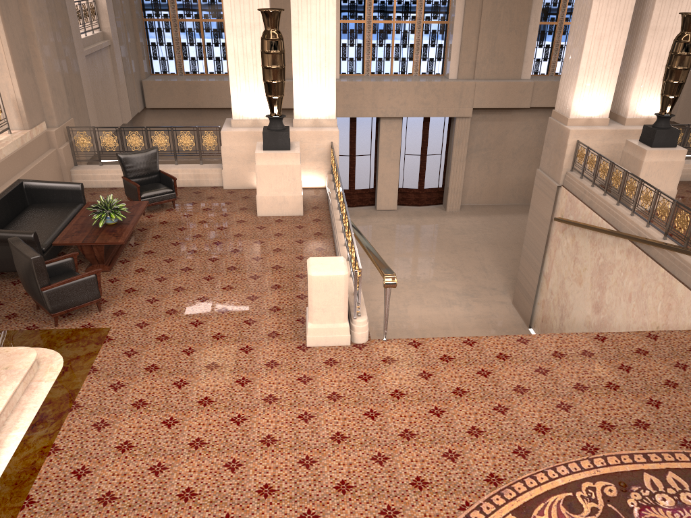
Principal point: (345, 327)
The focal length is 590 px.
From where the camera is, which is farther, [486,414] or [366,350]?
[366,350]

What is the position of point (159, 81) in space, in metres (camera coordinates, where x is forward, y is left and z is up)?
(15.41, 4.82, 6.36)

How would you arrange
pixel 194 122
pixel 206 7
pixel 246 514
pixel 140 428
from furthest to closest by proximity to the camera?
1. pixel 194 122
2. pixel 206 7
3. pixel 140 428
4. pixel 246 514

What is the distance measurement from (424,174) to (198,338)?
13.0 metres

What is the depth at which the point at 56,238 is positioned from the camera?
289 inches

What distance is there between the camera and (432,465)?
460cm

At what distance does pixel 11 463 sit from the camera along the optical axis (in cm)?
455

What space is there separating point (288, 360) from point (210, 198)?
4941 millimetres

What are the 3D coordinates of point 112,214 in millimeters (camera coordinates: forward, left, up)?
(7399, 2902, 1399)

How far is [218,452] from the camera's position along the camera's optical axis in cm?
469

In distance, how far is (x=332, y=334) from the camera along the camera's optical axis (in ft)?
19.6

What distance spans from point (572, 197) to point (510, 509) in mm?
7412

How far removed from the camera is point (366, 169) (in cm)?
1751

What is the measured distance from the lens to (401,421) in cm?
503

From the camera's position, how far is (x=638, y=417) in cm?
512

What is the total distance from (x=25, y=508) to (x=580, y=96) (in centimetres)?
1010

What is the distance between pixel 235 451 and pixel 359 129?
13.9 metres

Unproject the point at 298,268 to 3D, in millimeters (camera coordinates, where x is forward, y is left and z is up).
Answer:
(7564, 597, 752)

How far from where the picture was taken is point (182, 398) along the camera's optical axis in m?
5.26

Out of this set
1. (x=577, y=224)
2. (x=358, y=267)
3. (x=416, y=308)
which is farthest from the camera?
(x=416, y=308)

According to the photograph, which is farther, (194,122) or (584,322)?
(194,122)

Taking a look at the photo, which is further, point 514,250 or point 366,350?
point 514,250

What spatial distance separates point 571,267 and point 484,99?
7856 mm
